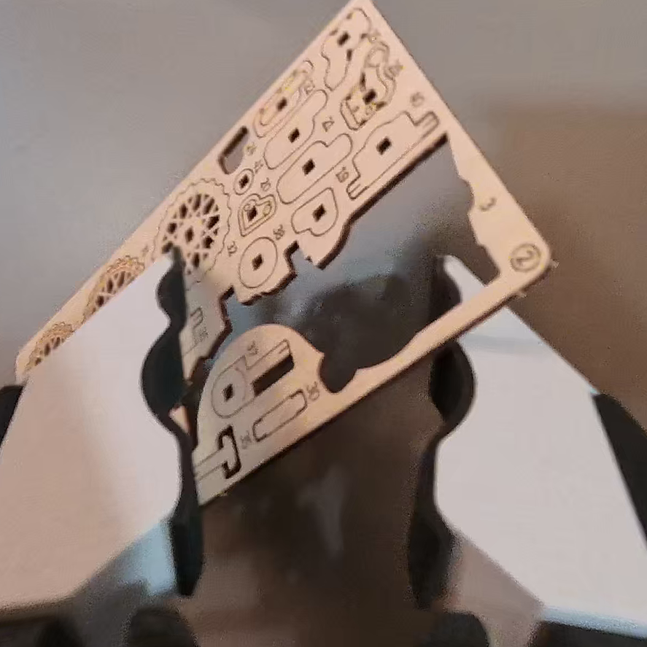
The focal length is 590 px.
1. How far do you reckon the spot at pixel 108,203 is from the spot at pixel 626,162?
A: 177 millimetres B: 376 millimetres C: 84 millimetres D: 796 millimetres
A
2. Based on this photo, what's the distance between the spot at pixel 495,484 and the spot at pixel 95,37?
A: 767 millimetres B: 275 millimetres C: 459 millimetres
B
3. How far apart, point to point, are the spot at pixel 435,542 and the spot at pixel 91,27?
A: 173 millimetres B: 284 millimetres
B
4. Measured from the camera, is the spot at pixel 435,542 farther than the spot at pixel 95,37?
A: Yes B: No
B
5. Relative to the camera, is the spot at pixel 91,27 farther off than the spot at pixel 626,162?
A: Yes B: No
A
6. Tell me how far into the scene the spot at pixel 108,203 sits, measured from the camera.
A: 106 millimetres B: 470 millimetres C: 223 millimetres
C
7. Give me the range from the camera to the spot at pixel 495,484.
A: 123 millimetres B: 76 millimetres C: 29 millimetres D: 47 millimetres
B
